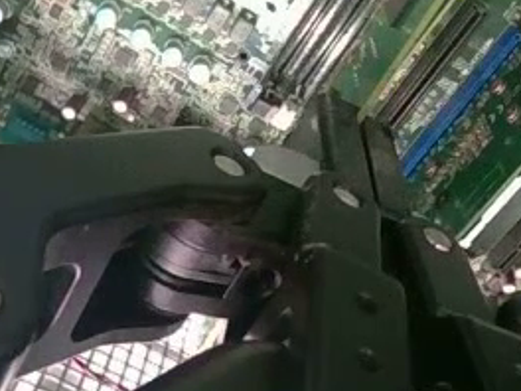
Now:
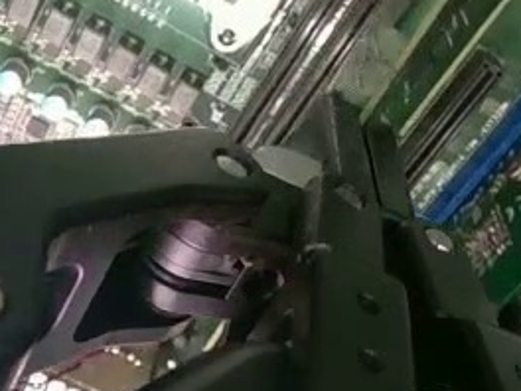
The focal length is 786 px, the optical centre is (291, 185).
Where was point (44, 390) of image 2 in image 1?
hidden
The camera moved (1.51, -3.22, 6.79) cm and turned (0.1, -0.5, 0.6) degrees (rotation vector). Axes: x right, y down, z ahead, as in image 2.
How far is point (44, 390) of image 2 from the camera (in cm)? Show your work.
Match in image 1: hidden, so can't triangulate
Estimated depth ≈ 24.6 cm
